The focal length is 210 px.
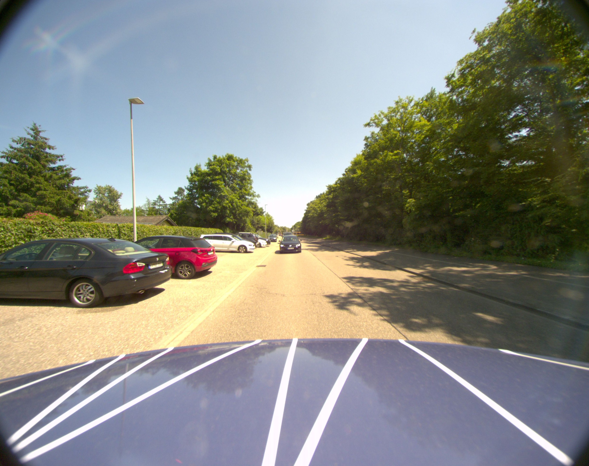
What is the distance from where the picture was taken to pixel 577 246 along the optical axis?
309 inches

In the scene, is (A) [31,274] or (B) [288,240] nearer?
(A) [31,274]

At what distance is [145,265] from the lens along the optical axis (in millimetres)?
4769

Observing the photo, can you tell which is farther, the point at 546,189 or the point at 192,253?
the point at 546,189

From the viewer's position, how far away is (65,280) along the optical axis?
13.8 feet

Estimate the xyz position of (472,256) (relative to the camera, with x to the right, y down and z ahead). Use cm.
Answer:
(896, 108, 1050)

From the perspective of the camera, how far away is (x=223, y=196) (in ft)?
103

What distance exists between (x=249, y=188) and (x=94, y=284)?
3159cm

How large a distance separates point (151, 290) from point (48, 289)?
5.58 ft

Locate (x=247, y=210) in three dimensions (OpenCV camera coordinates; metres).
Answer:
(-7.52, -3.83, 31.99)

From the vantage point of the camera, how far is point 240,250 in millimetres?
16596

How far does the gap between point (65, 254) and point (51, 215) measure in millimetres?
20959

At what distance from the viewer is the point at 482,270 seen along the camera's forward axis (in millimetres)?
7575

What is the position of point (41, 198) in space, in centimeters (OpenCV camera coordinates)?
(-2276, -331, 1856)

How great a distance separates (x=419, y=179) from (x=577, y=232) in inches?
511

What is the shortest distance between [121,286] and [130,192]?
8.54 meters

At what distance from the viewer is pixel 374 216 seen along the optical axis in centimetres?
2611

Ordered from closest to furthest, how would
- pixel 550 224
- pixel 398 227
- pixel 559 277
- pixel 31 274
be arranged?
pixel 31 274
pixel 559 277
pixel 550 224
pixel 398 227

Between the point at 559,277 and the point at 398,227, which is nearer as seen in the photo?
the point at 559,277

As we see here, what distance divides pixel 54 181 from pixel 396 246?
33275mm

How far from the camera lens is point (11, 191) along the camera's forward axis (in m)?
18.1

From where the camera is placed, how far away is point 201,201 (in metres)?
30.4

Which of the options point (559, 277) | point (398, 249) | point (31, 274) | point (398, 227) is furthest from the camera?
point (398, 227)
